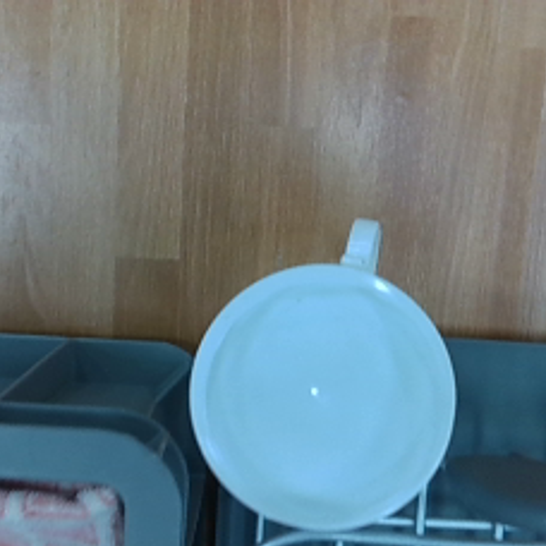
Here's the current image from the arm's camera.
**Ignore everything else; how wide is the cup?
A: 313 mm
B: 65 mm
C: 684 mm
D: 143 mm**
B

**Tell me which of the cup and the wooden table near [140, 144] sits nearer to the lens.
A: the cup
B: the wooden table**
A

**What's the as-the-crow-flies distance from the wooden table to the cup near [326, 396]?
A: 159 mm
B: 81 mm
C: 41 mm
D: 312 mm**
A

